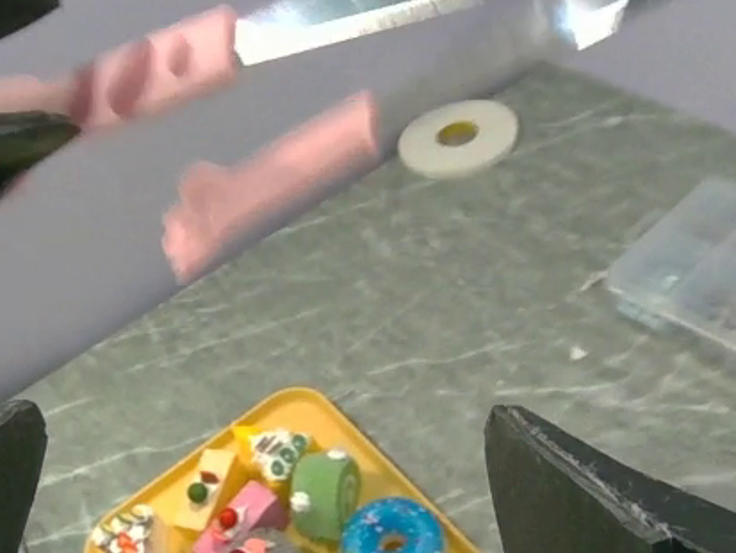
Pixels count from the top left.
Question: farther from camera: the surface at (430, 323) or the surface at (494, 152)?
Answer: The surface at (494, 152).

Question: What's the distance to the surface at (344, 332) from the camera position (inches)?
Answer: 26.4in.

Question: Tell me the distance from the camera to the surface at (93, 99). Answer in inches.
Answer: 8.9in.

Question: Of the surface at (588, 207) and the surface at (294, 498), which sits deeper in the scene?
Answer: The surface at (588, 207).

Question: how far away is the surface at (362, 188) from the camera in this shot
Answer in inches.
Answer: 32.1in.

